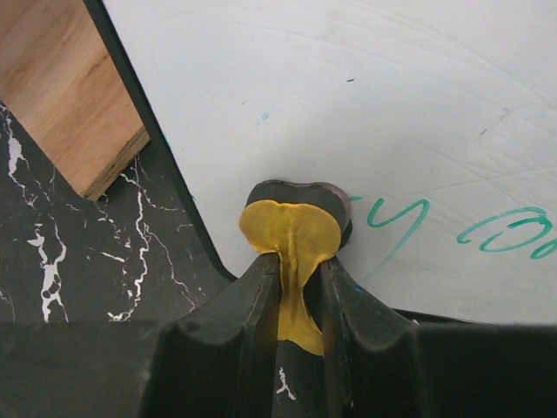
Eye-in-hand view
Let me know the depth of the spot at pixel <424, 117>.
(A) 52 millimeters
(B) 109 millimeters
(B)
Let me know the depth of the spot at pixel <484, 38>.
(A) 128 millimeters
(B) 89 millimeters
(B)
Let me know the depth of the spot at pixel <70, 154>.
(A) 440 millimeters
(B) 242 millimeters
(B)
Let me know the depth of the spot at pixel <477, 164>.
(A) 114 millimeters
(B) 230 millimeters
(A)
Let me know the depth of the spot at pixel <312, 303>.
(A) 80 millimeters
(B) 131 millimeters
(B)
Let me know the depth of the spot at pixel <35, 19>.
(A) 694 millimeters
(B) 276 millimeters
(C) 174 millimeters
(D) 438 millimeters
(B)
